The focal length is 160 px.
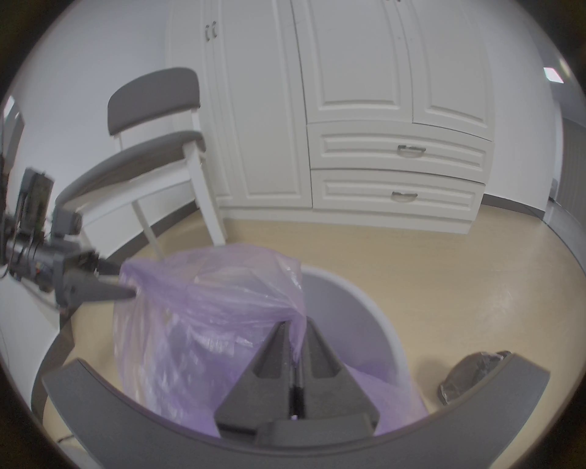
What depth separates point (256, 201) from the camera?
81.0cm

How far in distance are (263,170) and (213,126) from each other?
14.16 inches

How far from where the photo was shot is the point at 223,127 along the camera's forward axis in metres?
0.636

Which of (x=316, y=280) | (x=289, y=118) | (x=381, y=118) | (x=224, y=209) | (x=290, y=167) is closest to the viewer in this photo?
(x=316, y=280)

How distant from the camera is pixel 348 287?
0.522 ft

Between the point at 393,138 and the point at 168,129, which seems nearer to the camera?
the point at 393,138

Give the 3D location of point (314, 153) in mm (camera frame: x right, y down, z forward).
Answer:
(88, -325, 589)

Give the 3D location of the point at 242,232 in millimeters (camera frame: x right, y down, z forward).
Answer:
(-256, -13, 789)

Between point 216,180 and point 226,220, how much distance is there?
0.253 meters

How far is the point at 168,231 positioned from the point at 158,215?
0.437 ft

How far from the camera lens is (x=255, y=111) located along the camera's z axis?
1.828 feet

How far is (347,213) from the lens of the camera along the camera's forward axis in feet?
2.296

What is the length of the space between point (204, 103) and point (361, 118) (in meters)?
0.743

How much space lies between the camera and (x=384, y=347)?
0.108 m

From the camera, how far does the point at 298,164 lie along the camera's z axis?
25.11 inches

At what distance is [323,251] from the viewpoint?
1.929 feet

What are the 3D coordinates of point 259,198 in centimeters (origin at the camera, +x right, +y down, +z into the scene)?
(-16.8, -19.0, 79.3)

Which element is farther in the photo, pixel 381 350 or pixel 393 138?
pixel 393 138

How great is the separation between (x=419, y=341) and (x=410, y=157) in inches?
23.23

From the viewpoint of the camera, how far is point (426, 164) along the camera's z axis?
45.6 cm

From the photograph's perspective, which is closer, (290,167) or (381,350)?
(381,350)

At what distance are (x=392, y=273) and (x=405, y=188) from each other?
0.347 meters

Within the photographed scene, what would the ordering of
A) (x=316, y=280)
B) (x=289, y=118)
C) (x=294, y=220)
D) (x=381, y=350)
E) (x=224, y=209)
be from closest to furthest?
1. (x=381, y=350)
2. (x=316, y=280)
3. (x=289, y=118)
4. (x=294, y=220)
5. (x=224, y=209)
